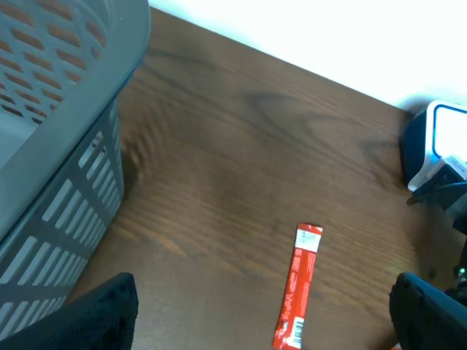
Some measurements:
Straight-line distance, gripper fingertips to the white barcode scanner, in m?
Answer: 0.450
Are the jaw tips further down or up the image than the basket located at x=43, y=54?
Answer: down
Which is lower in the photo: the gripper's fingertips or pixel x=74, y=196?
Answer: the gripper's fingertips
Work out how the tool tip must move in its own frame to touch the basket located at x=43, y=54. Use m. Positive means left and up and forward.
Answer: +0.173, +0.050, +0.193
